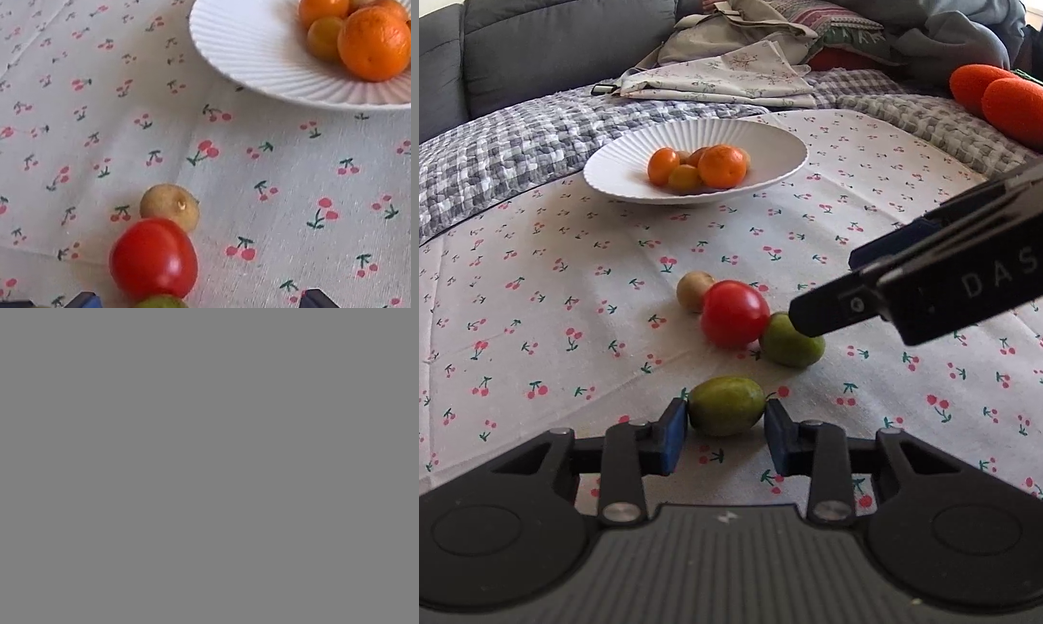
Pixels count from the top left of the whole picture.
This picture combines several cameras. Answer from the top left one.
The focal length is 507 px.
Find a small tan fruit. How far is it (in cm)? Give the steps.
Pixel: (168, 205)
Edge pixels: (143, 195), (200, 216)
Size in pixels = sqrt((200 - 143)^2 + (216 - 195)^2) = 61 px
Actual size: about 2.8 cm
Depth = focal length * actual size / size in pixels = 507 * 2.8 / 61 = 23.3 cm
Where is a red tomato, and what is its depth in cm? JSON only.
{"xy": [154, 256], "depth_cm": 20.3}
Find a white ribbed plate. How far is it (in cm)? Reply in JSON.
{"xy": [256, 49], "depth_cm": 29.3}
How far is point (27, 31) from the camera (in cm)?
43.6
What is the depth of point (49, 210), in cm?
27.4
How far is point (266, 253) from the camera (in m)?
0.23
